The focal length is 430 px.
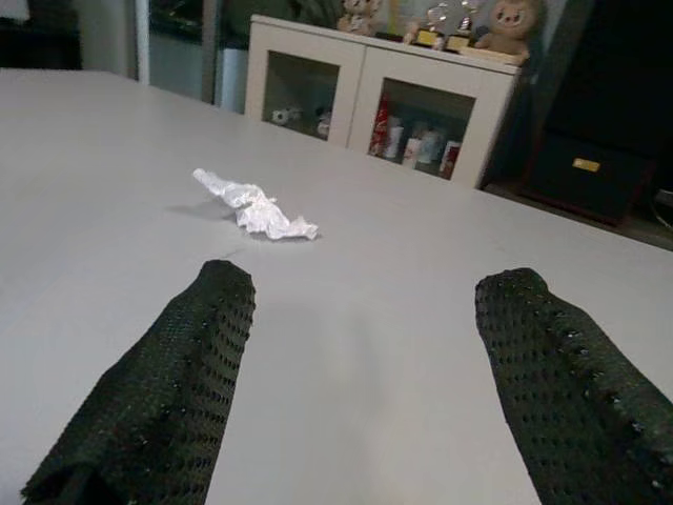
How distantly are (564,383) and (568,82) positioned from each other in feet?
3.338

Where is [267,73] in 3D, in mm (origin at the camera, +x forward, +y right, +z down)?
(1206, -197, -499)

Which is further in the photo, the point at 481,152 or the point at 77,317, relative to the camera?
the point at 481,152

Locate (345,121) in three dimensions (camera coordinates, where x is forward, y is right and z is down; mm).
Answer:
(1120, 22, -335)

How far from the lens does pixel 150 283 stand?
274 millimetres

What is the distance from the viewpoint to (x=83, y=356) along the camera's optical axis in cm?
20.9

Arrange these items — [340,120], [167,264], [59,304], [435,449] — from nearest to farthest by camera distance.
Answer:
[435,449] < [59,304] < [167,264] < [340,120]

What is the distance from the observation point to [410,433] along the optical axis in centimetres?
20.5

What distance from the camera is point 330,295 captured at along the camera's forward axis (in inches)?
11.86

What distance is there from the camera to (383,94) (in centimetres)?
106.4

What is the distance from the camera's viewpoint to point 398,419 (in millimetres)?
212

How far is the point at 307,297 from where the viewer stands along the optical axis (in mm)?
293

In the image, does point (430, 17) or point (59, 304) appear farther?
point (430, 17)

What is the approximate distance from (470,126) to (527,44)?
0.384 meters

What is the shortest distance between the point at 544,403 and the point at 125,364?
0.224 ft

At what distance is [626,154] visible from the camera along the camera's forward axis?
2.911ft

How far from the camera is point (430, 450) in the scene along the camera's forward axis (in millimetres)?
198

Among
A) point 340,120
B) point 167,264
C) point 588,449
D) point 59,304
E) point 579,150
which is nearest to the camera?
point 588,449

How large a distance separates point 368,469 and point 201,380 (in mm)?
143

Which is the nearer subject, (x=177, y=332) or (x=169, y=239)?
(x=177, y=332)

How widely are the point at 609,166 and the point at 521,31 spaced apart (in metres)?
0.456

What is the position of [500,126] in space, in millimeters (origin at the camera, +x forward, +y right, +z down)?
(983, 377, -283)

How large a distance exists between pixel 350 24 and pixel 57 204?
3.821ft
